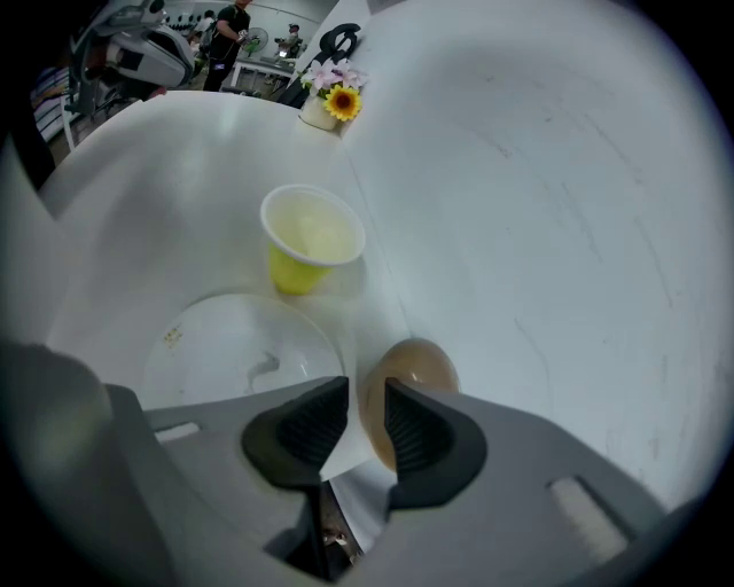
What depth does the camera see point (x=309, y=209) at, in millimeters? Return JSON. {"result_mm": 127}
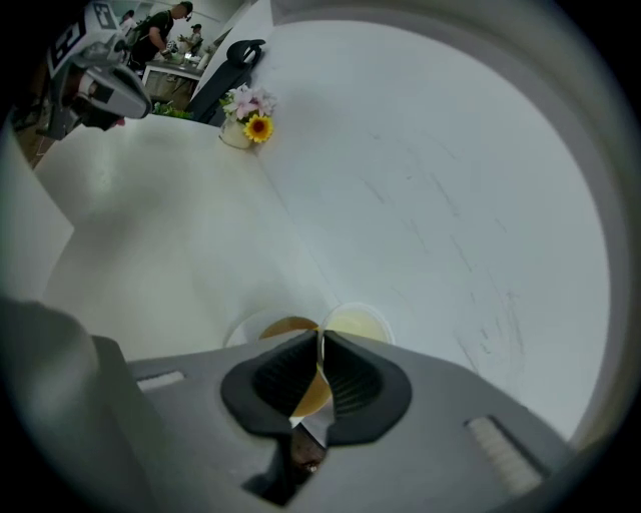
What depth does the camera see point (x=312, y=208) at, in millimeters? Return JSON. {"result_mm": 344}
